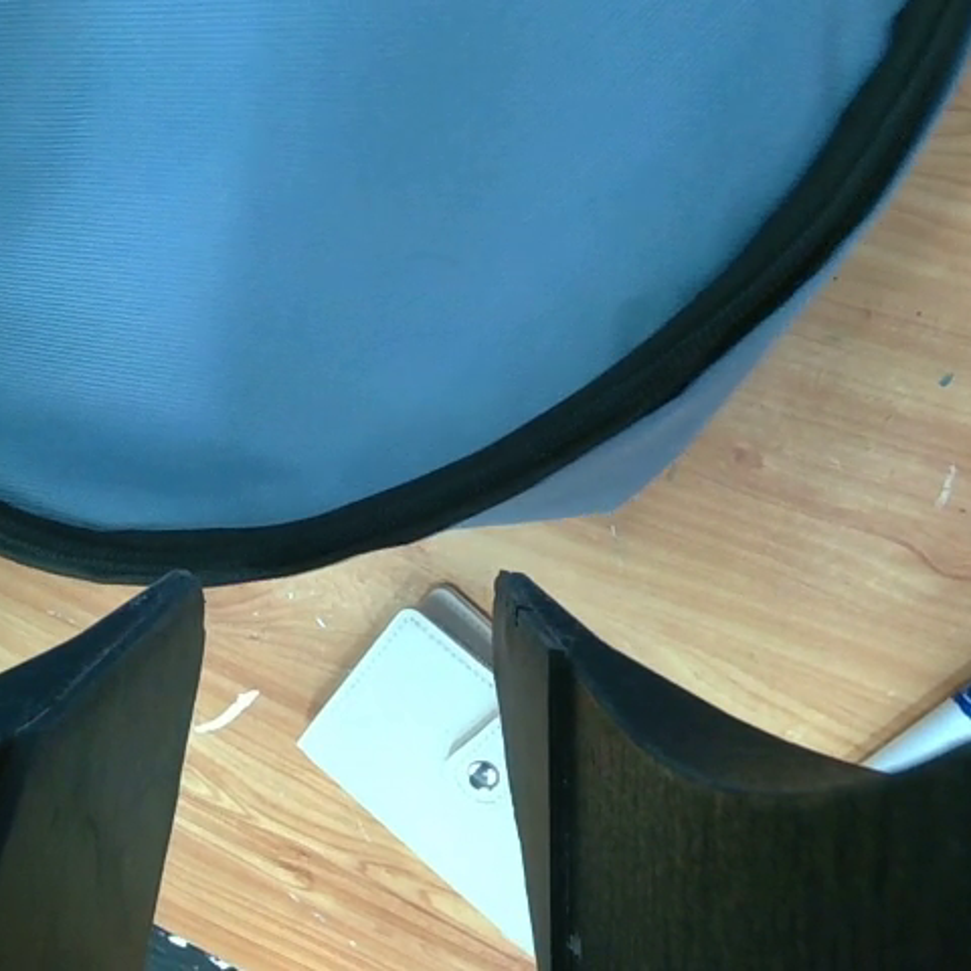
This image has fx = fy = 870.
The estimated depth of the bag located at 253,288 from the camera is 0.180 meters.
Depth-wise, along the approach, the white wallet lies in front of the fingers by 0.038 meters.
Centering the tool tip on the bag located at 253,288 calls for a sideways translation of 0.020 meters left.
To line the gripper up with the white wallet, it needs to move 0.013 meters right.
